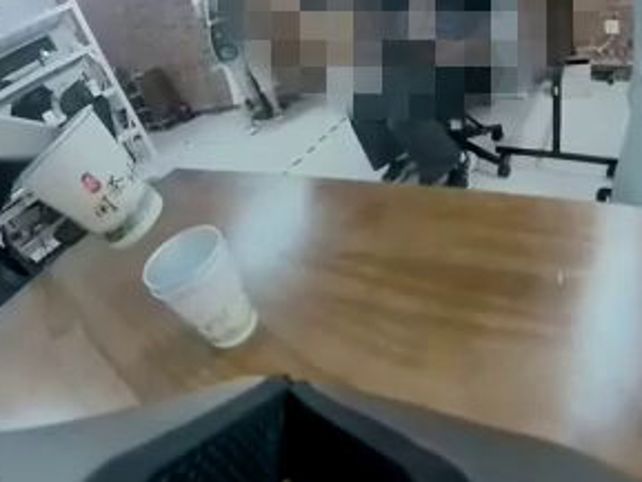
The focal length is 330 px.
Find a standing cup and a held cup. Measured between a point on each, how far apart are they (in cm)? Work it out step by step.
Standing cup: pixel (203, 285), depth: about 25.5 cm
Held cup: pixel (87, 181), depth: about 20.1 cm
Gap in the image plane: about 10.2 cm
Depth gap = 25.5 - 20.1 = 5.4 cm
Distance = sqrt(gap in the image plane^2 + depth gap^2) = sqrt(10.2^2 + 5.4^2) = 11.5 cm
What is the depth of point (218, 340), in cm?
29.1
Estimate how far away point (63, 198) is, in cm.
20.1
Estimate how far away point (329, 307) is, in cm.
30.0
